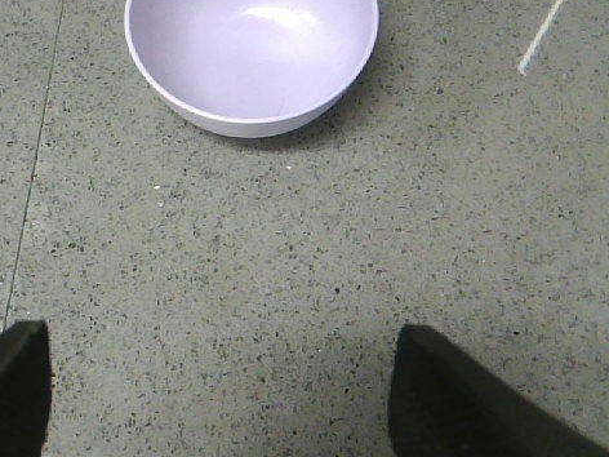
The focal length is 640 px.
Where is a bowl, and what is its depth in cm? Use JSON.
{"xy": [250, 16], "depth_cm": 38.9}
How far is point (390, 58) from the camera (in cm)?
39.3
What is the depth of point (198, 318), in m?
0.338
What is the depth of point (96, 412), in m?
0.322
